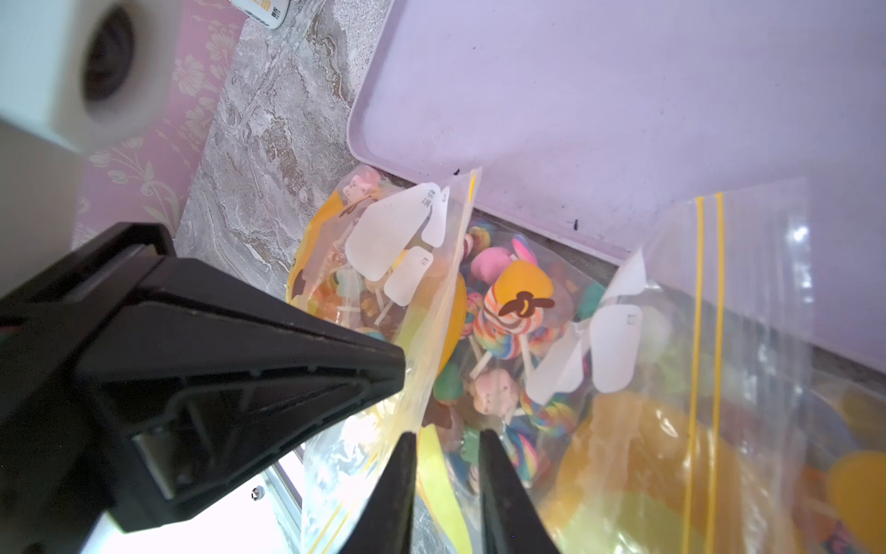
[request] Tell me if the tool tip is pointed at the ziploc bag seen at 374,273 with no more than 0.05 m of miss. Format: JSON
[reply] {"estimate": true}
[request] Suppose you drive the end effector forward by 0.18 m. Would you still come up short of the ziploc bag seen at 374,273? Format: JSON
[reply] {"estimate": false}
